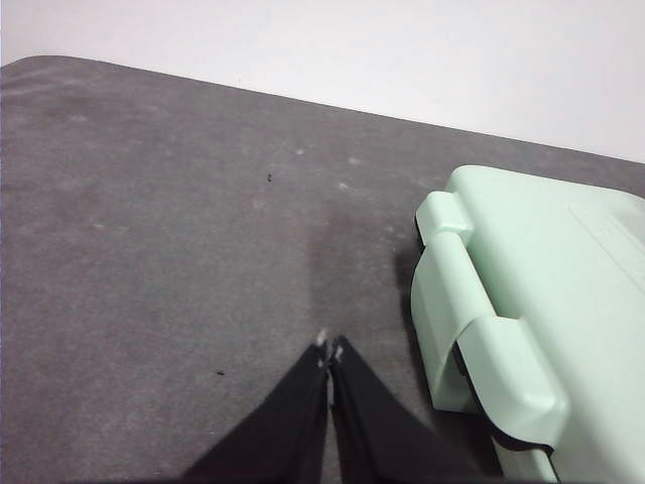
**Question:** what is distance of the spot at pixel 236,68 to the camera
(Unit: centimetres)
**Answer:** Around 65.5 centimetres

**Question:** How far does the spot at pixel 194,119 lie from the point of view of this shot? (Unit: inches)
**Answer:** Around 21.3 inches

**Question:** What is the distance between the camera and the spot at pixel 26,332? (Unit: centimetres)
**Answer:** Around 24.9 centimetres

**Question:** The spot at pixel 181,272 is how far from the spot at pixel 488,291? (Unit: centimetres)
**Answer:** Around 19.8 centimetres

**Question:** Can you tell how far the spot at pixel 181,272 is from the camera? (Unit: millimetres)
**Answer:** Around 314 millimetres

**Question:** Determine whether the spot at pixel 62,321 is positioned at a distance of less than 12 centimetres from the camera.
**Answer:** No

